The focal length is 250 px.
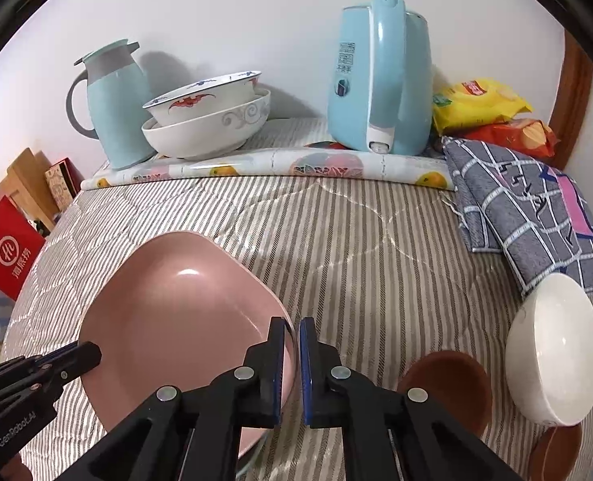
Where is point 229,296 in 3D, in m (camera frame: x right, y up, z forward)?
(-0.048, -0.040, 0.171)

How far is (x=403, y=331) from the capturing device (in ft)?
0.54

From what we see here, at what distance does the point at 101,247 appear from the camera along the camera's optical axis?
9.85 inches

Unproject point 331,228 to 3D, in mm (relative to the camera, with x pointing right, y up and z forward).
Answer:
(33, 11, 234)

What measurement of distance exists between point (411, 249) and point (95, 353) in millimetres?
274

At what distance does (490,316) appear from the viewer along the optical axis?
6.29 inches

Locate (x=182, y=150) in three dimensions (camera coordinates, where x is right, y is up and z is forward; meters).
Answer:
(-0.145, 0.118, 0.281)

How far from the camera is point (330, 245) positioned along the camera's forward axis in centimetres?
22.1

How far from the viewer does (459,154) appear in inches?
8.26

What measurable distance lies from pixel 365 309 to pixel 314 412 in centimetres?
12.9

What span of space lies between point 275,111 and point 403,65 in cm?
29.6

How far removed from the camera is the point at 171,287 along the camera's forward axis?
169 millimetres

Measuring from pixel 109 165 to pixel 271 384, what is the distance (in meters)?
0.56

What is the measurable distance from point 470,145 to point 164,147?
1.200ft

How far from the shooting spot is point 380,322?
171 millimetres

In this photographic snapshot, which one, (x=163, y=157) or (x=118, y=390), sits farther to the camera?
(x=163, y=157)

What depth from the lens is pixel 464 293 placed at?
0.18 metres

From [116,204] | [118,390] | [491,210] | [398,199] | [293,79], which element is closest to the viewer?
[118,390]

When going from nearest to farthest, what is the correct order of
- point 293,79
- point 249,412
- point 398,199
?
point 249,412
point 398,199
point 293,79

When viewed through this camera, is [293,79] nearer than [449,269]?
No

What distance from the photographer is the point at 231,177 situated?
300 millimetres

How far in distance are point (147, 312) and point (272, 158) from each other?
0.682 ft

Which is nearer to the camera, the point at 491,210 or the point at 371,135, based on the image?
the point at 491,210
